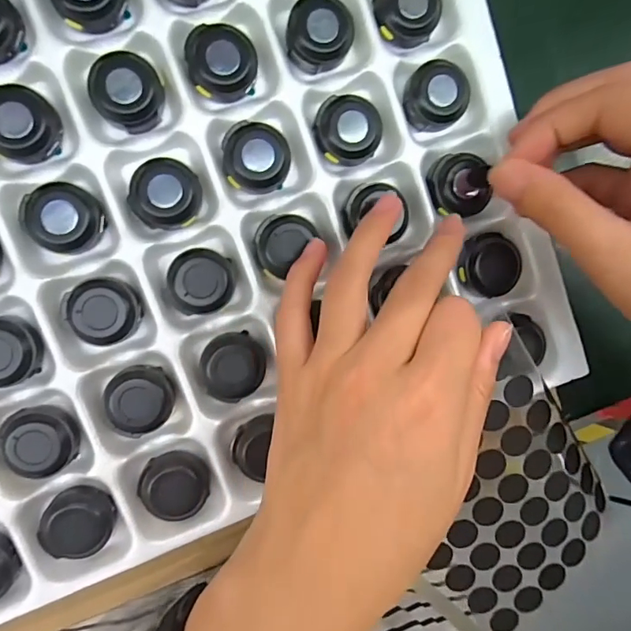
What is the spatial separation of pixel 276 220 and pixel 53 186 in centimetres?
9.6

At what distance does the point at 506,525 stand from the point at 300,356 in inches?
4.80

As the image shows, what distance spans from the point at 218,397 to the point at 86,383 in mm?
58

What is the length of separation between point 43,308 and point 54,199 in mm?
46

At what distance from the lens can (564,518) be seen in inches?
8.45

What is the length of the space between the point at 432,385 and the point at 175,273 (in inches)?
4.75

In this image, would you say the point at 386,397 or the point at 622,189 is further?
the point at 622,189

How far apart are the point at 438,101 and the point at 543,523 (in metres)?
0.198

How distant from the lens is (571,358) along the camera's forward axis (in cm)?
24.0

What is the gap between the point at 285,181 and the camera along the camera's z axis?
224 mm

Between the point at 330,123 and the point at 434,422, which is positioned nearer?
the point at 434,422

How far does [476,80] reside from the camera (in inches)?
8.89

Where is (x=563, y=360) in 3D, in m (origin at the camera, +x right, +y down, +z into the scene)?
(0.126, 0.023, 0.241)

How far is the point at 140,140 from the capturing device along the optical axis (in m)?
0.207

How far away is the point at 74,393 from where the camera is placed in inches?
8.09

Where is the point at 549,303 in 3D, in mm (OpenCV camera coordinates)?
(118, -6, 239)

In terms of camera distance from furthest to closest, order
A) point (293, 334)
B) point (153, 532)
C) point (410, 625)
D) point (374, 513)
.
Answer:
point (410, 625) → point (153, 532) → point (293, 334) → point (374, 513)

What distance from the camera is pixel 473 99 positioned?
8.99 inches

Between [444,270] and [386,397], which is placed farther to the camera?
[444,270]

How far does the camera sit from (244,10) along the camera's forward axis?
209mm

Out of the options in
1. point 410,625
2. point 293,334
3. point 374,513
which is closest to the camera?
point 374,513

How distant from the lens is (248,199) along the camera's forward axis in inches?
8.74

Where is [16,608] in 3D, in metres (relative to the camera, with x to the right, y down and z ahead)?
(-0.129, 0.127, 0.206)
